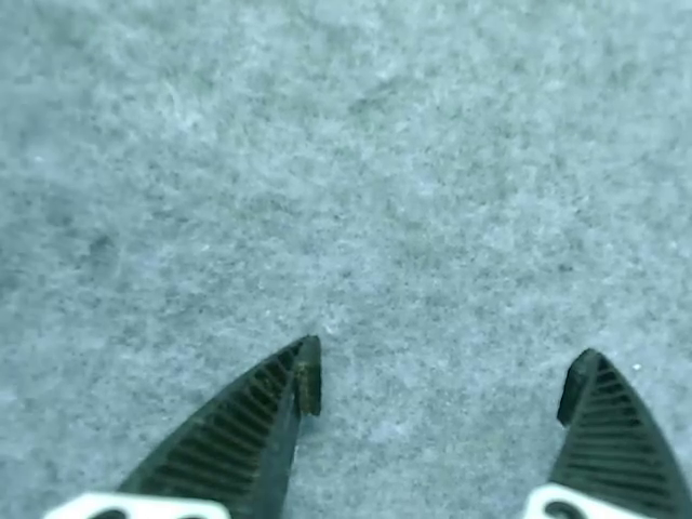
Estimate how far from the lens point [411, 119] is. About 12.5 centimetres.
How far back from the lens is point [284, 134]? About 12.0 centimetres.
How far back from the lens is point [187, 114]? About 11.7 centimetres.
What distance is point [415, 229] from the camera at? About 12.6 centimetres.
distance camera point [174, 393] About 12.0 centimetres.
What distance separates point [415, 229] from point [181, 115]? About 6.4 centimetres.
